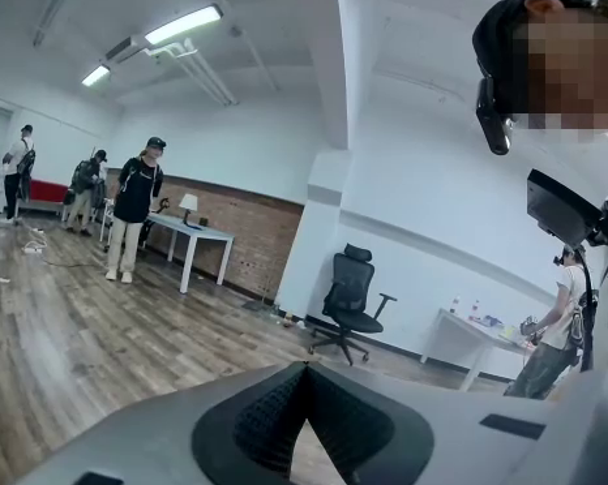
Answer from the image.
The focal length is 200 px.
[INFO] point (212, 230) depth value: 2.66 metres.
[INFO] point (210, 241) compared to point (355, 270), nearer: Point (355, 270).
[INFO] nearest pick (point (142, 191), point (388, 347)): Point (142, 191).
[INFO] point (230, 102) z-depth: 2.79 metres.
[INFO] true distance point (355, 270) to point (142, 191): 2.41 metres.
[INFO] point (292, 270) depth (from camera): 2.33 metres.
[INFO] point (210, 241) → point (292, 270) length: 1.40 metres.
